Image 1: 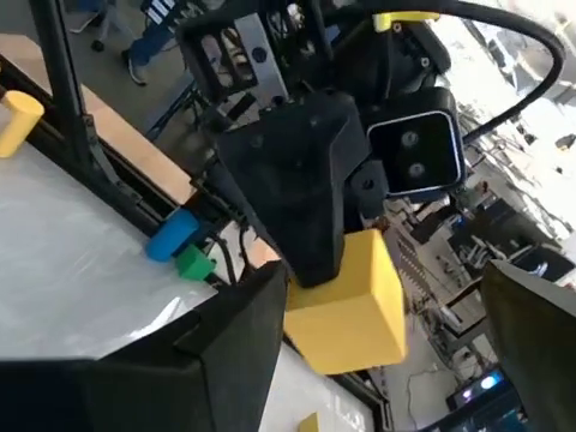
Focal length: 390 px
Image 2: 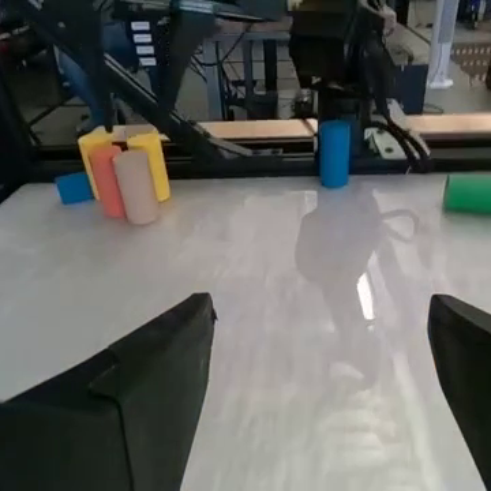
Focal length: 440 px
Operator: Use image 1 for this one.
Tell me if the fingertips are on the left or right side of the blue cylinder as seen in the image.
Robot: right
